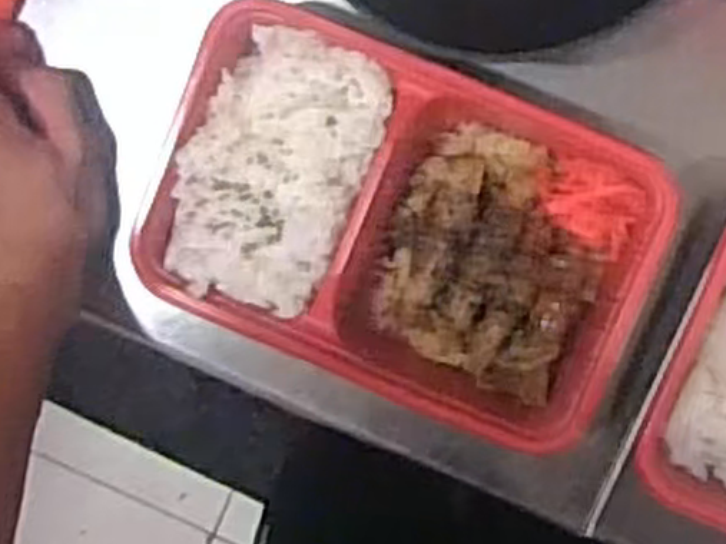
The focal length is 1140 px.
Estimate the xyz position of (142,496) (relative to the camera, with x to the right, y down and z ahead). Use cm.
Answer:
(-26.9, 27.3, 141.9)

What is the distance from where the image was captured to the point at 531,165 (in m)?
0.515

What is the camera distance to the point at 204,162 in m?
0.508

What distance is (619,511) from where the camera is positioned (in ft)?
1.770

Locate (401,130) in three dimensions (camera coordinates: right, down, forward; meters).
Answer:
(0.017, -0.063, 0.501)

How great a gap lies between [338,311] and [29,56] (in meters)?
0.199

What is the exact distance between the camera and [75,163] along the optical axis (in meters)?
0.535

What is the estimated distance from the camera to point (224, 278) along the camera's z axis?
509 millimetres

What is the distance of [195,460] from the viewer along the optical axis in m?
1.414

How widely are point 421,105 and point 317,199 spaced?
0.062 meters

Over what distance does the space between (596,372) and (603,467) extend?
0.221ft

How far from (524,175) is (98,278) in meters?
0.209

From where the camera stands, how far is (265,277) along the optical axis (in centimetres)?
51.2

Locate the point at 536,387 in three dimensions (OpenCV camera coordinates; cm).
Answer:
(8.1, 5.3, 52.7)

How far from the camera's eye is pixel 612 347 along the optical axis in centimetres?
49.1

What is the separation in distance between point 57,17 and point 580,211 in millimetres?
273

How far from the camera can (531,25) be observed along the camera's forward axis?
0.519m

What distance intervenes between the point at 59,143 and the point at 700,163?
0.974 feet
